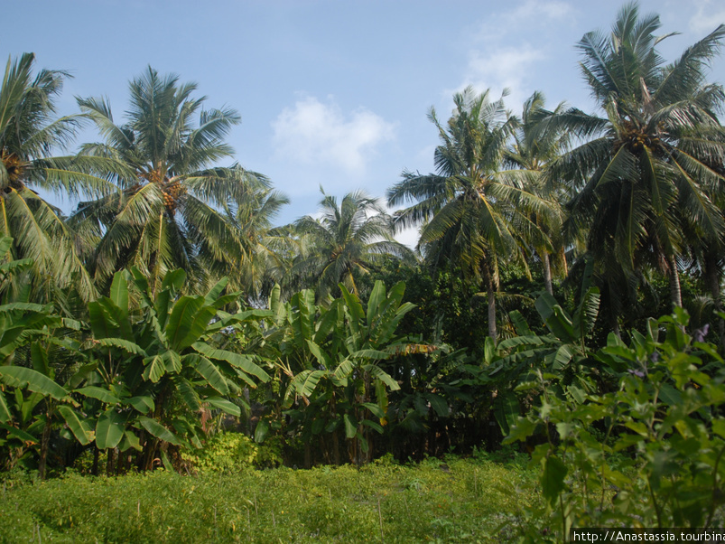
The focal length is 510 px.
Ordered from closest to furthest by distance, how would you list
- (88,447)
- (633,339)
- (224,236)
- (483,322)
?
(633,339), (88,447), (224,236), (483,322)

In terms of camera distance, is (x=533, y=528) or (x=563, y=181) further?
(x=563, y=181)

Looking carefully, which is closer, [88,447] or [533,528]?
[533,528]

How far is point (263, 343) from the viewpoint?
12.3 m

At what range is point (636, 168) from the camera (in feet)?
41.0

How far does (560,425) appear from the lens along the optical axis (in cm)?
249

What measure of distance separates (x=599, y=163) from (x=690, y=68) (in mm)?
2885

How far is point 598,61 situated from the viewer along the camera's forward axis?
13.4 m

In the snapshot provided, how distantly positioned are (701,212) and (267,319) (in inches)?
408

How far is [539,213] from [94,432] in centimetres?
1280

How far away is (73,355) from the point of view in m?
10.9

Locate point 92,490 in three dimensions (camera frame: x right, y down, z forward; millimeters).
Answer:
(-3384, 2732, 6275)

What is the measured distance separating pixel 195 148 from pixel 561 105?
492 inches

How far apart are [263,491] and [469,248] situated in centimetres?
973

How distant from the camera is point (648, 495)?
2.51 meters

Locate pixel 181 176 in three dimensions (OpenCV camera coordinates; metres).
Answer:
(-5.41, -2.83, 14.99)

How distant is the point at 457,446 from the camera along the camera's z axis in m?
15.2

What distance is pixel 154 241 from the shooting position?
1387 centimetres

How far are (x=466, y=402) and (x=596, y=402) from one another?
11372 millimetres

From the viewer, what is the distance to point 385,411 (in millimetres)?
11834

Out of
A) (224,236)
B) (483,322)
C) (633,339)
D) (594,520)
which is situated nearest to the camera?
(594,520)

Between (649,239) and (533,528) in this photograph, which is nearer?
(533,528)

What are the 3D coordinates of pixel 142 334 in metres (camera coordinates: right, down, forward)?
(-4.44, 1.26, 10.12)
